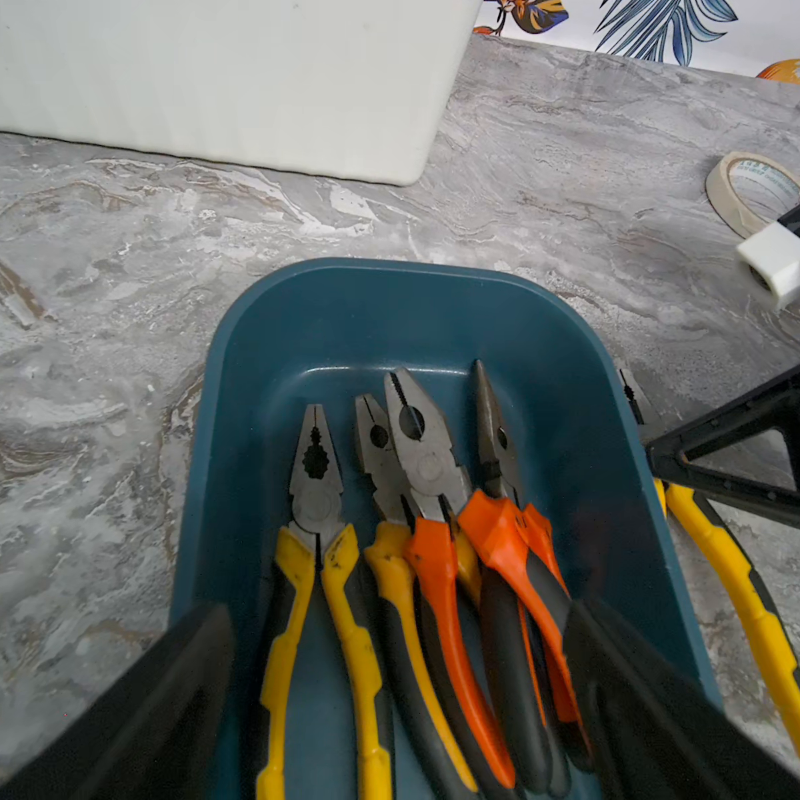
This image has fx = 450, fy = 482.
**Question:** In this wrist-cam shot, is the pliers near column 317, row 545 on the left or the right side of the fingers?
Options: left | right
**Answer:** left

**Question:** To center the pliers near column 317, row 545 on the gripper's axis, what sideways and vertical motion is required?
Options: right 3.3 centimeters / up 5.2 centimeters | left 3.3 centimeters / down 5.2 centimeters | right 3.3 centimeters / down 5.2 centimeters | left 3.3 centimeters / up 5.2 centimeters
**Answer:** left 3.3 centimeters / down 5.2 centimeters

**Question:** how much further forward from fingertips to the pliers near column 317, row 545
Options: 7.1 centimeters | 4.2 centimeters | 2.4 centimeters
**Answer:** 7.1 centimeters

